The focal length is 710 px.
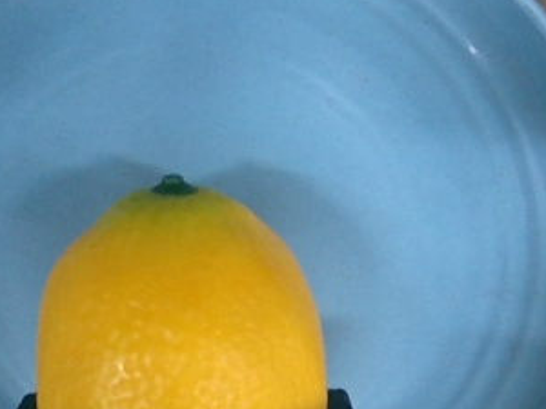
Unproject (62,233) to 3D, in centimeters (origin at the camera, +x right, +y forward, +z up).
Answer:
(-5.2, 17.1, -0.7)

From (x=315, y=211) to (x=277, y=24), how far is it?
45mm

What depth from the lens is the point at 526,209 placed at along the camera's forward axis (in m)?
0.161

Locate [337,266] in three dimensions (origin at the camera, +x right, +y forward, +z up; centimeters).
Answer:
(1.5, 17.4, -1.5)

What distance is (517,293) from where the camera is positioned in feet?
0.556

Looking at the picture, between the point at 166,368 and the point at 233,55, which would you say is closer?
the point at 166,368

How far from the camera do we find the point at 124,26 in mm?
150

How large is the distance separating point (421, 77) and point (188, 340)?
75mm

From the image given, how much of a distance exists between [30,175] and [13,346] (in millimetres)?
48

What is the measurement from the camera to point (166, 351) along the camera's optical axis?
12.6cm

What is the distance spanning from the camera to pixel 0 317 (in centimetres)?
17.7

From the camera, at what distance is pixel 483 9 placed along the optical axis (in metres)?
0.141

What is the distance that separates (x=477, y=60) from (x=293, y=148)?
1.74 inches

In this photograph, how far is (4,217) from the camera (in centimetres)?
16.7

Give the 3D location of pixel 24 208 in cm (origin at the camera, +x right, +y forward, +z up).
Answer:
(-6.0, 16.7, -0.1)

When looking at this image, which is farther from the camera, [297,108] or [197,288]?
[297,108]

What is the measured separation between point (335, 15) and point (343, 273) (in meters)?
0.062

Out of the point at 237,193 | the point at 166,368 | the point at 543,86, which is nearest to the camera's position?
the point at 166,368

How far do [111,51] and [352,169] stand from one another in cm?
6.1

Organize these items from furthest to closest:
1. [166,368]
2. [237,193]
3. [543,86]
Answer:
[237,193] > [543,86] > [166,368]

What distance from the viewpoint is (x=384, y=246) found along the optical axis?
0.171 meters

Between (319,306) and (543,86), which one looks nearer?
(543,86)

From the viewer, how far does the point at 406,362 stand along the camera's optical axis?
0.596ft
